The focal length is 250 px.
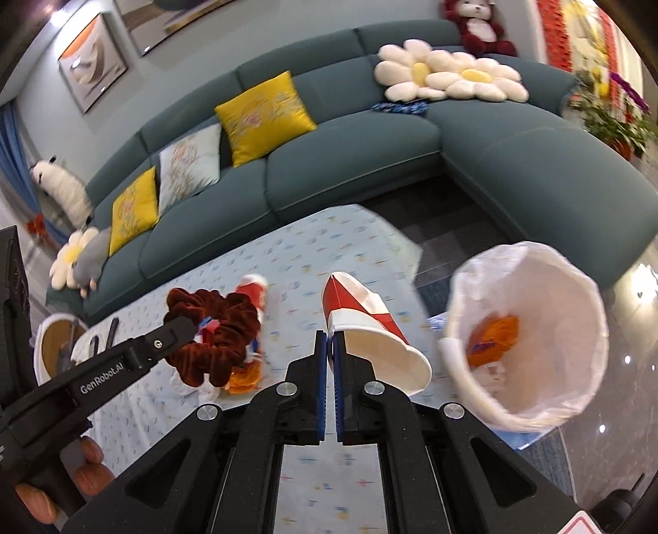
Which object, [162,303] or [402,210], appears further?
[402,210]

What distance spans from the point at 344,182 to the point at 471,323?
0.661m

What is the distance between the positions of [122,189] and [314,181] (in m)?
1.357

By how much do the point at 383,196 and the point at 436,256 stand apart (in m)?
0.462

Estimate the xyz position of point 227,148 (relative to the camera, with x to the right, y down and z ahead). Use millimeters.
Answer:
(-538, -664, 1130)

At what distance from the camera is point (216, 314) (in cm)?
17.3

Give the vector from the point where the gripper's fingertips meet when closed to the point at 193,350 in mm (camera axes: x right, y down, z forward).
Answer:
(-92, 13, 18)

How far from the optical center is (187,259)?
94.0cm

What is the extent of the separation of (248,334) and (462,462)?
0.496 feet

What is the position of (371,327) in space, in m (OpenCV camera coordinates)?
(0.021, 0.027, 0.131)

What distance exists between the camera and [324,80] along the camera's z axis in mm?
1058

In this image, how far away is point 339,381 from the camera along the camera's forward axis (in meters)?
0.087

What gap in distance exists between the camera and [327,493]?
216 mm

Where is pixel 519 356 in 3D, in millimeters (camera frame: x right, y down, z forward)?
(355, 151, 365)

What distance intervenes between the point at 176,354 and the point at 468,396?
0.273 meters

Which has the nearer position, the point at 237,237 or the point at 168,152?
the point at 237,237

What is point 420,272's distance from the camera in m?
0.898

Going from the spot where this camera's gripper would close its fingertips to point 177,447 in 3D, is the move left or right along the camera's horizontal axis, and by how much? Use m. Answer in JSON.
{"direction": "left", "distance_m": 0.046}

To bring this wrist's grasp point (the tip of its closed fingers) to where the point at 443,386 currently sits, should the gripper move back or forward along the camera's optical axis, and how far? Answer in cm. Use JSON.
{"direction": "forward", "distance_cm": 13.0}

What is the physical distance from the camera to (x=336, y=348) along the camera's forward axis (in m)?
0.108

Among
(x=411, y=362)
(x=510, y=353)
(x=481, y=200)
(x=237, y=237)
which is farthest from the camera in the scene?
(x=237, y=237)

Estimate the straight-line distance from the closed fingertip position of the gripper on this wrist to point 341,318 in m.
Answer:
0.016

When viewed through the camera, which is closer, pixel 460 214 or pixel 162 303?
pixel 162 303

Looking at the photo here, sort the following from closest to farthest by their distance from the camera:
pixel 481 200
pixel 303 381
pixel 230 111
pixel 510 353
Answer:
pixel 303 381, pixel 510 353, pixel 481 200, pixel 230 111

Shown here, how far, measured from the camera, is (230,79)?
3.368 ft

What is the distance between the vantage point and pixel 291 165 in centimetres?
90.1

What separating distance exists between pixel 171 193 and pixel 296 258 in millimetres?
1003
